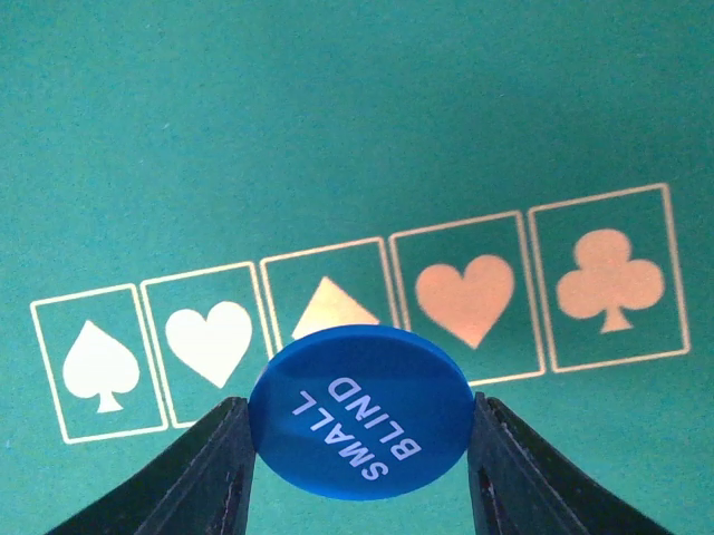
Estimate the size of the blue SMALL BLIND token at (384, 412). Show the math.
Actual size ≈ 4.7 cm
Edges: (249, 412), (472, 412)
Size in the image = 472 - 249 = 223 px
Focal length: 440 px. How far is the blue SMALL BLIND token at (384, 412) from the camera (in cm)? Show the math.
Depth = focal length · actual size / size in the image = 440 · 4.7 / 223 = 9.3 cm
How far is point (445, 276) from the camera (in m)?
0.146
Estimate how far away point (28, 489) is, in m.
0.171
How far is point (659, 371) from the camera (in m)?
0.142
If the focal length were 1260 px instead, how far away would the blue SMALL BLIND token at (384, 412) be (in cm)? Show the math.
Depth = focal length · actual size / size in the image = 1260 · 4.7 / 223 = 26.6 cm
